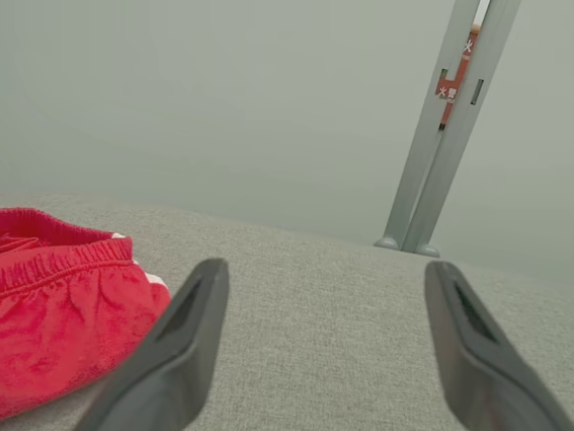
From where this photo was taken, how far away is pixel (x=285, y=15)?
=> 64.4cm
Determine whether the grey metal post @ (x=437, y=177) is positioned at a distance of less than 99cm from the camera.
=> Yes
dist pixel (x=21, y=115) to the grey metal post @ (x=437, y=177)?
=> 59.9cm
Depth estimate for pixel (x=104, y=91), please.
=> 69.4cm
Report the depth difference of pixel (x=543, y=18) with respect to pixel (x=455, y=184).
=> -9.9cm
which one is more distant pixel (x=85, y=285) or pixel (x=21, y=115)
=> Pixel (x=21, y=115)
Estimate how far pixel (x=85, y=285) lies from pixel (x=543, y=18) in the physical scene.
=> 63.7cm
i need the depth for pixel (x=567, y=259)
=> 76.6cm
